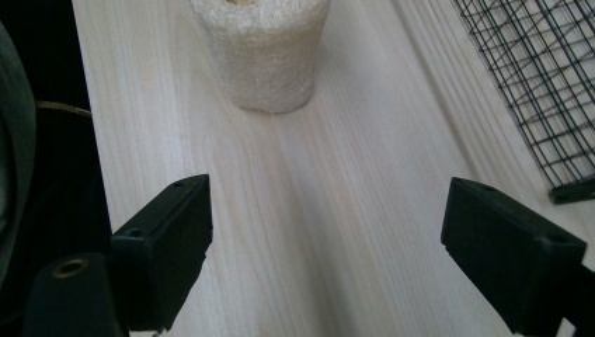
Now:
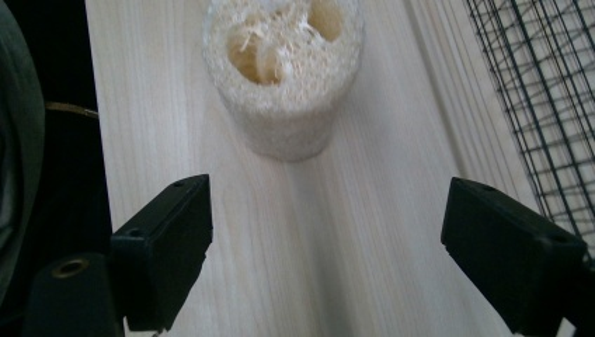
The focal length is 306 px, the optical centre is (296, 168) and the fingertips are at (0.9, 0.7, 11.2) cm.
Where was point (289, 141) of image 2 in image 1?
[274, 82]
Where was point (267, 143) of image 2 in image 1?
[252, 90]
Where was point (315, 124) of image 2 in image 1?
[296, 59]
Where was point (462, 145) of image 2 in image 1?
[443, 88]
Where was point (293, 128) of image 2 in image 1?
[276, 61]
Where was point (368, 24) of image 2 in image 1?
out of view
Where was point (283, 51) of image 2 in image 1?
out of view
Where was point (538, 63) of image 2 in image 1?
[514, 21]
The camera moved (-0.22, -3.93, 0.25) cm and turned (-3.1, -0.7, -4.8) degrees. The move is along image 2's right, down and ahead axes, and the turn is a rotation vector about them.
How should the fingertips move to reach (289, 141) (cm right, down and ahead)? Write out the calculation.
Match in image 1: (274, 82)
Lens distortion: small
Without the rotation = (274, 82) rotated by (3.1, 0.7, 4.8) degrees = (285, 63)
Parallax in y = 63 - 141 = -78 px
Pixels from centre = 63 - 168 = -105 px
Depth = (focal length × move down - pixels from centre × move ahead) / parallax = (306 × (-3.93) - (-105) × 0.25) / (-78) = (-1202.58 - (-26.25)) / (-78) = -1176.33 / (-78) = 15.1 cm
Right of the camera = (x - centre x) × depth / focal length = (289 - 296) × 15.1 / 306 = -0.3 cm
Down from the camera = (y - centre y) × depth / focal length = (141 - 168) × 15.1 / 306 = -1.3 cm
Offset = (right, down, depth) - fingertips = (-0.3, -1.3, 15.1) - (0.9, 0.7, 11.2) = (-1.2, -2.0, 3.9) cm
If I closed now, would that point be between the fingertips? no
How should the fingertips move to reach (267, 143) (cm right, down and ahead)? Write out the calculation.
Match in image 1: (252, 90)
Lens distortion: small
Without the rotation = (252, 90) rotated by (3.1, 0.7, 4.8) degrees = (263, 69)
Parallax in y = 69 - 143 = -74 px
Pixels from centre = 69 - 168 = -99 px
Depth = (focal length × move down - pixels from centre × move ahead) / parallax = (306 × (-3.93) - (-99) × 0.25) / (-74) = (-1202.58 - (-24.75)) / (-74) = -1177.83 / (-74) = 15.9 cm
Right of the camera = (x - centre x) × depth / focal length = (267 - 296) × 15.9 / 306 = -1.5 cm
Down from the camera = (y - centre y) × depth / focal length = (143 - 168) × 15.9 / 306 = -1.3 cm
Offset = (right, down, depth) - fingertips = (-1.5, -1.3, 15.9) - (0.9, 0.7, 11.2) = (-2.4, -2.0, 4.7) cm
If I closed now, would that point be between the fingertips? no
